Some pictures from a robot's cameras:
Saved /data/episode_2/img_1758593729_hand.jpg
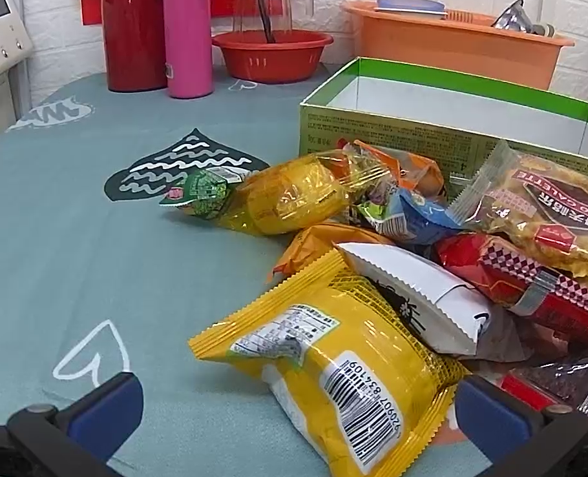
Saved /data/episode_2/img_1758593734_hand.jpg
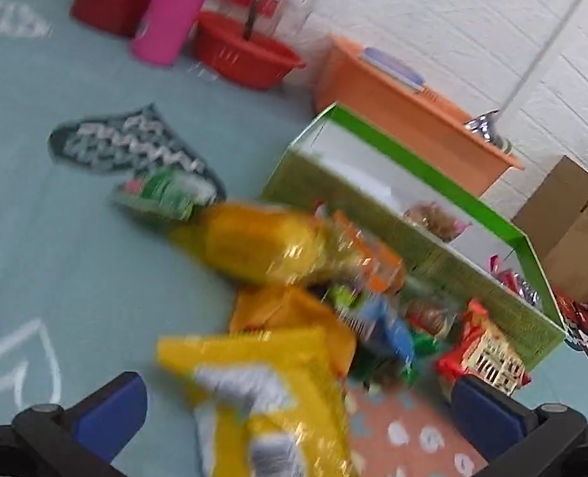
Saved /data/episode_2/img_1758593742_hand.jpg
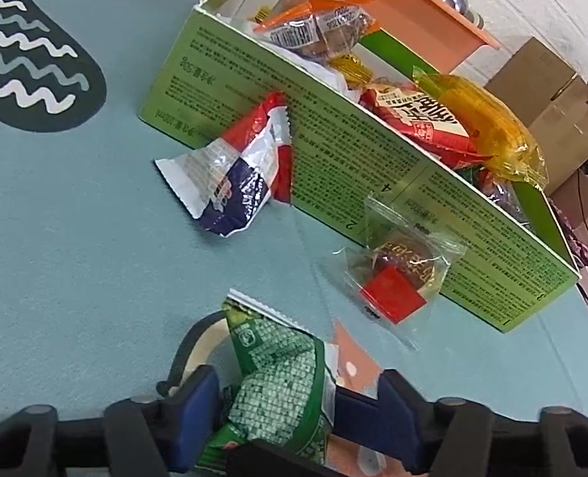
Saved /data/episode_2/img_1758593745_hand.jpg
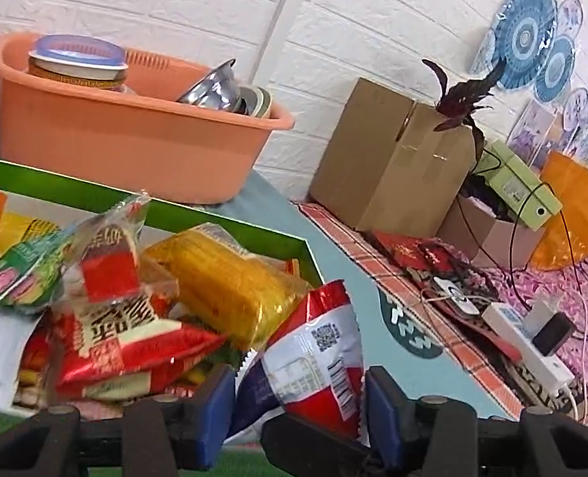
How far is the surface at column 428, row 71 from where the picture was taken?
35.9 in

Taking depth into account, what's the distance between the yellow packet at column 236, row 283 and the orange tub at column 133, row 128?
8.8 in

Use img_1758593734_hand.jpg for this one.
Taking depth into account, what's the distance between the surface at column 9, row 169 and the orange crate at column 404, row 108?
17.9 in

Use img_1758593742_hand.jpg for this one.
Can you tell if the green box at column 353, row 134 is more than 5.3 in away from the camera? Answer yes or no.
yes

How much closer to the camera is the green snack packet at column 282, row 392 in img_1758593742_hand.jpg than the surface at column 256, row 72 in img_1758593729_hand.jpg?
20.5 in

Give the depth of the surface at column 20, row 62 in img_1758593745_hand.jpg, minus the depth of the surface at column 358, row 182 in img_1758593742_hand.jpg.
6.9 in

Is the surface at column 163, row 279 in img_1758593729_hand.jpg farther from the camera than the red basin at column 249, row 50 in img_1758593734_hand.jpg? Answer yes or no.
no

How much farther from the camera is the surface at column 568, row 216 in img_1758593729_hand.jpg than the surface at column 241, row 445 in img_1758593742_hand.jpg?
4.3 in

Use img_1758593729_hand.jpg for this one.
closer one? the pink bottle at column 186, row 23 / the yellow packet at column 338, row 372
the yellow packet

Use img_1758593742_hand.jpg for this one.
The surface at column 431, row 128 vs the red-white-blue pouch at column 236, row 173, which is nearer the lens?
the red-white-blue pouch at column 236, row 173

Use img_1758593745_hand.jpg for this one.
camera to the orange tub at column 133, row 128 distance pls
15.5 in

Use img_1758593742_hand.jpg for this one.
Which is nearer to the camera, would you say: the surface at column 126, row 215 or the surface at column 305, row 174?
the surface at column 126, row 215

